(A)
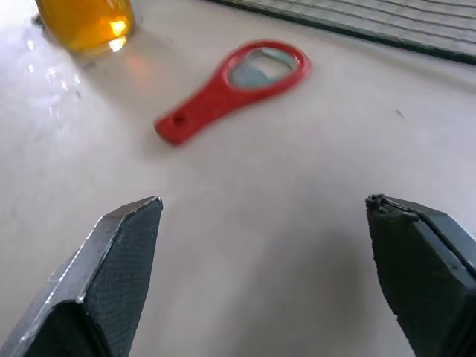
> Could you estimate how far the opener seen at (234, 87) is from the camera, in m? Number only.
0.156
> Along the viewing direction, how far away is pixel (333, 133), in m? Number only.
0.131
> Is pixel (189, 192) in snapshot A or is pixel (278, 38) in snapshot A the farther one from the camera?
pixel (278, 38) in snapshot A
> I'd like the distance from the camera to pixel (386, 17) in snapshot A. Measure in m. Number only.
0.170
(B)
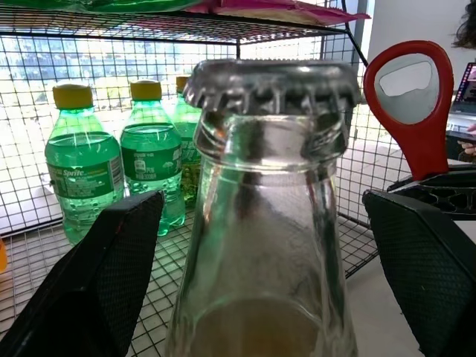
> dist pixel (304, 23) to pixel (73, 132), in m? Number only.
0.226
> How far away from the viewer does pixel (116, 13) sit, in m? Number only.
0.178
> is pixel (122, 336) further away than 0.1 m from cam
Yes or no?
No
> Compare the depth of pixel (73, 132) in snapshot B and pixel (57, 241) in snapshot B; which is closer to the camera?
pixel (73, 132) in snapshot B
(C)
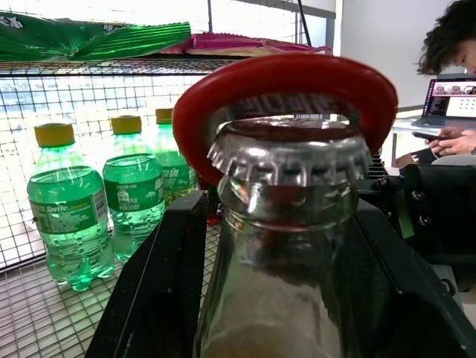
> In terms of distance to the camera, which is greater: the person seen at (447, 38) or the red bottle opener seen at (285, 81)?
person
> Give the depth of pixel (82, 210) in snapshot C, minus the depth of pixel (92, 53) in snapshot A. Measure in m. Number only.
0.048
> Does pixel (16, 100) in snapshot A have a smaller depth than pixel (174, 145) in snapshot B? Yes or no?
Yes
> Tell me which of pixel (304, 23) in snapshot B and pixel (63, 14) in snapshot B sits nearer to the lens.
pixel (63, 14) in snapshot B
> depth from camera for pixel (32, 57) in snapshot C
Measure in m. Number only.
0.165
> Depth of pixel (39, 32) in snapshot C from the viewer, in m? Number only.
0.168
